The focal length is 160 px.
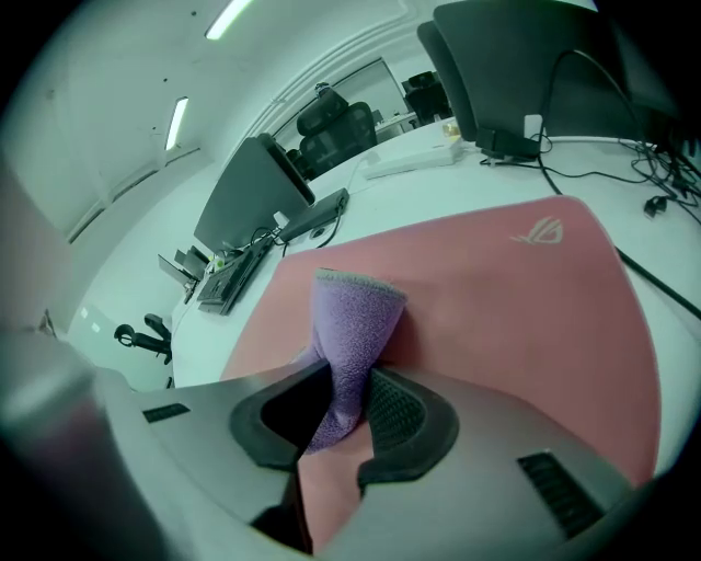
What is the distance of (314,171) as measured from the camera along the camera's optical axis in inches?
40.04

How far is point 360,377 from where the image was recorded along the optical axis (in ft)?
0.31

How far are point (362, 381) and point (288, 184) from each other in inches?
17.47

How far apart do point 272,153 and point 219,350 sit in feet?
1.48

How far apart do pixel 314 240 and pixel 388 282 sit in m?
0.20

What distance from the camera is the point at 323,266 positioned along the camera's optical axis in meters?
0.23

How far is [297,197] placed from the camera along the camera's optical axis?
40.6cm

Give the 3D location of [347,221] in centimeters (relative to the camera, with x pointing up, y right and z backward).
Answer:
(10.2, 0.1, -29.1)

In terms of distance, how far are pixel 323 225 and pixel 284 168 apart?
0.642ft

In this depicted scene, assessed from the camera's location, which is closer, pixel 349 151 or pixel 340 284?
pixel 340 284

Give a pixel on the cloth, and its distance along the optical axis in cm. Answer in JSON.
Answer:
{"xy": [352, 323], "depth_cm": 9.6}

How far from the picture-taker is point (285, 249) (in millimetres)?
356

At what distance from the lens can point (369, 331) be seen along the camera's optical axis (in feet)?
0.31

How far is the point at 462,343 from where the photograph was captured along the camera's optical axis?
0.297ft

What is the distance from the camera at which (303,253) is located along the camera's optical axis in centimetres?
28.1

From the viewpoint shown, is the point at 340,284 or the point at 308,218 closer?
the point at 340,284

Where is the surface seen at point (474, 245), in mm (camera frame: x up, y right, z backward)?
(29, 113, -124)

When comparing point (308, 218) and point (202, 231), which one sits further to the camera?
point (202, 231)
